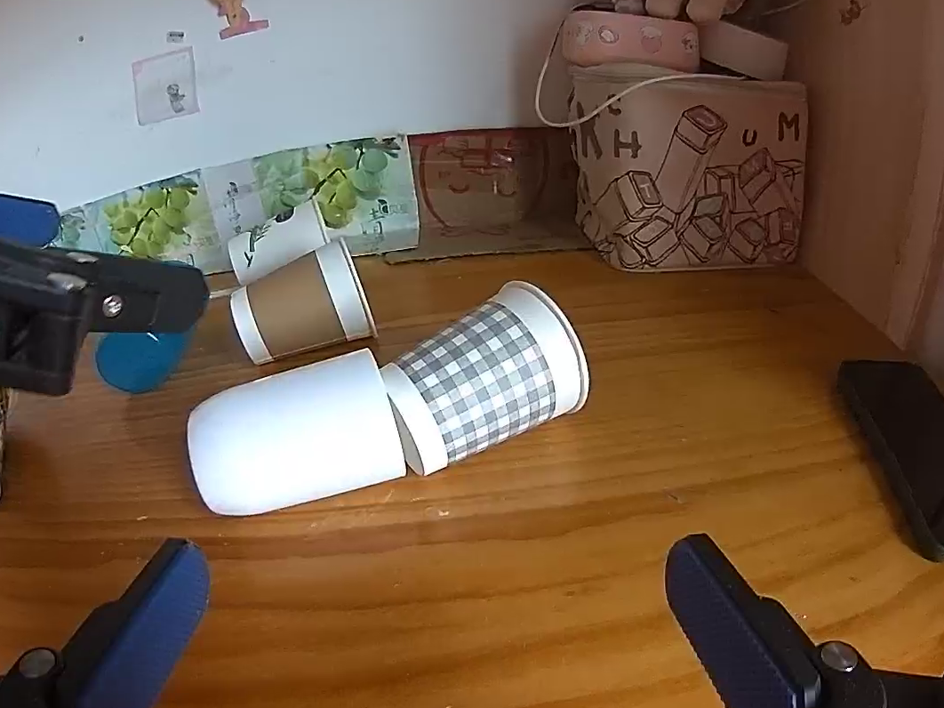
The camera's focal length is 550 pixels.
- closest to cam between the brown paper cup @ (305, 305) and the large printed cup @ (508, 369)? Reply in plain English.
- Between the brown paper cup @ (305, 305) and the large printed cup @ (508, 369), the one more in the foreground is the large printed cup.
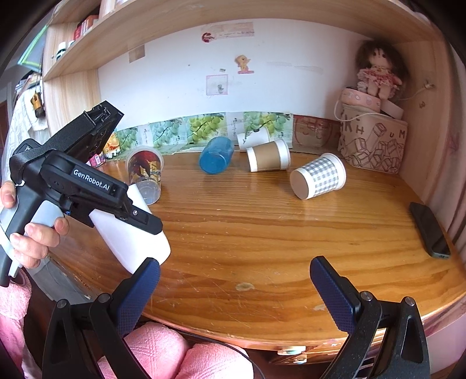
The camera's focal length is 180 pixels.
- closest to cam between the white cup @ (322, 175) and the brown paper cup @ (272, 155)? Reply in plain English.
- Between the white cup @ (322, 175) and the brown paper cup @ (272, 155), the one more in the foreground is the white cup.
